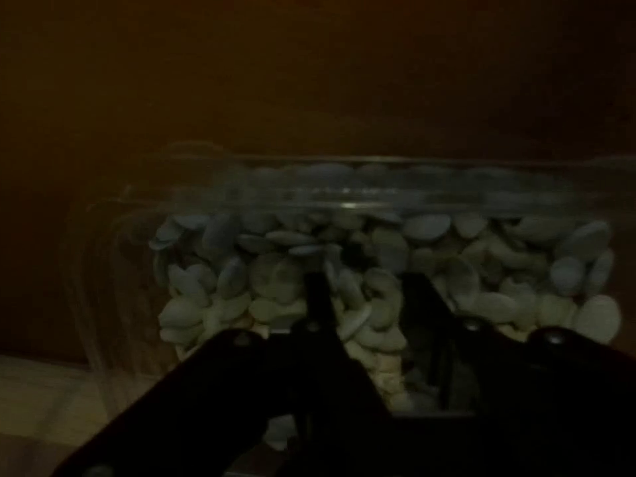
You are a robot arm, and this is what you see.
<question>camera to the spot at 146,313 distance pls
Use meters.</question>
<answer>Depth: 0.184 m.</answer>
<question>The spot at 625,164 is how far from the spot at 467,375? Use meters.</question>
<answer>That's roughly 0.109 m.</answer>
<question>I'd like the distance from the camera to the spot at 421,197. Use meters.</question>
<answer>The depth is 0.159 m.</answer>
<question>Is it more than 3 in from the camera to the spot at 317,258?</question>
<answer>Yes.</answer>
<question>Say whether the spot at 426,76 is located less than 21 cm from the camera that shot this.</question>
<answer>Yes.</answer>
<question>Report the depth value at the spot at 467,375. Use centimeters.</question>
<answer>The spot at 467,375 sits about 11.2 cm away.</answer>
